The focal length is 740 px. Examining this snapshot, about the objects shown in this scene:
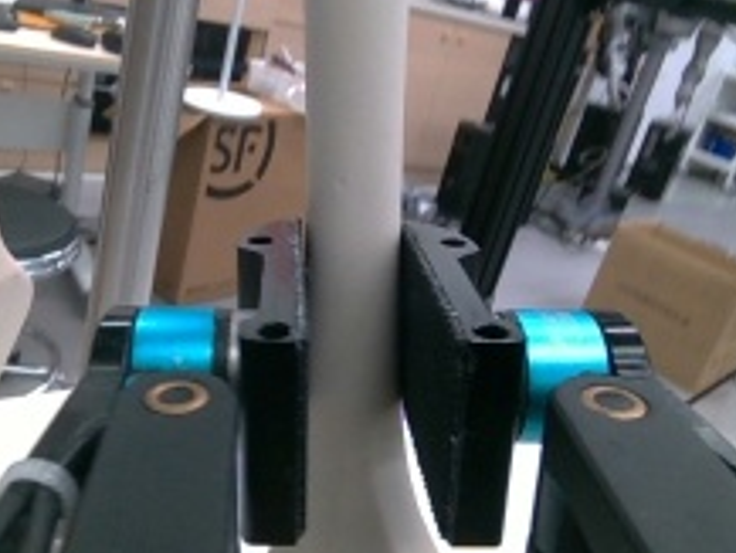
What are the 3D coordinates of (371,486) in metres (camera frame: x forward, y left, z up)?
(0.090, 0.000, -0.025)

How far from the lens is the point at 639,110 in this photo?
329.0cm

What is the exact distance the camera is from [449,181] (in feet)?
10.389

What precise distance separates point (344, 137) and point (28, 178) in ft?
8.027

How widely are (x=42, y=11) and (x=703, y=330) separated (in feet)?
6.250

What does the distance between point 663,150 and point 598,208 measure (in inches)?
45.88

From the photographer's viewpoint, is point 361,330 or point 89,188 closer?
point 361,330

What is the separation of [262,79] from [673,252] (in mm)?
1261

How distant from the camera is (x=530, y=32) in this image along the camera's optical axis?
1361 millimetres

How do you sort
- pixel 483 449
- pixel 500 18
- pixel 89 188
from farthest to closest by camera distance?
pixel 500 18 > pixel 89 188 > pixel 483 449

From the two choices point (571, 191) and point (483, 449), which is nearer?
point (483, 449)

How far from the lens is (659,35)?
325.8cm

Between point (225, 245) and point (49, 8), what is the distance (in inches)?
28.37

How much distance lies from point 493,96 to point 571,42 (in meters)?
2.259

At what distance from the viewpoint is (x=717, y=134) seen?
199.33 inches

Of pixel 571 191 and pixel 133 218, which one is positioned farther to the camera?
pixel 571 191

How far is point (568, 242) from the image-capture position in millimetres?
3355

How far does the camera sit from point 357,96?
0.299ft

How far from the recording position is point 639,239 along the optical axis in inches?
88.69

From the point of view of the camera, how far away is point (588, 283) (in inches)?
116.32

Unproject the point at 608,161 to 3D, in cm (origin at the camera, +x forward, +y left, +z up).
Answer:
(337.4, -104.8, 51.2)

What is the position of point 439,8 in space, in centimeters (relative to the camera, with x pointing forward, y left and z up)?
(318.0, -29.8, 115.2)

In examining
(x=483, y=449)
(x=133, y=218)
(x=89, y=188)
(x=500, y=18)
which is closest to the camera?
(x=483, y=449)
